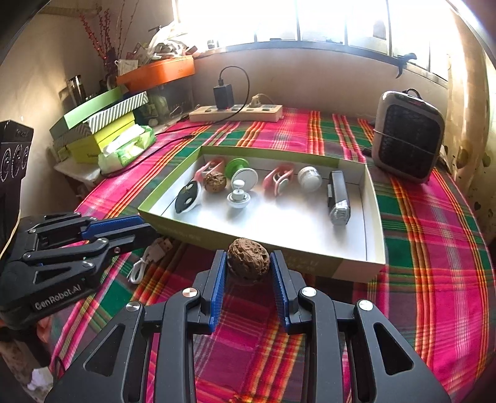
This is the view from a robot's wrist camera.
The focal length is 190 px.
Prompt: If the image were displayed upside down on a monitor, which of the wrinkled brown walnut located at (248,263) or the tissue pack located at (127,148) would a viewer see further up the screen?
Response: the wrinkled brown walnut

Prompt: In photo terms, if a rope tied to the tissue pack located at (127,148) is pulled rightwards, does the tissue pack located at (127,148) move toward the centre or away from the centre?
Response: toward the centre

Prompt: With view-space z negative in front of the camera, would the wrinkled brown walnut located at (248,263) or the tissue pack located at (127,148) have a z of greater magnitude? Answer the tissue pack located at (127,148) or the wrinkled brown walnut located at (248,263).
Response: the tissue pack

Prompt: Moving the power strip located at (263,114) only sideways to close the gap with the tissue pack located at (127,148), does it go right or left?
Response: left

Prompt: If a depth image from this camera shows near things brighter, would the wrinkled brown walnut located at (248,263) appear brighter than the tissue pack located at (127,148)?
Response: yes

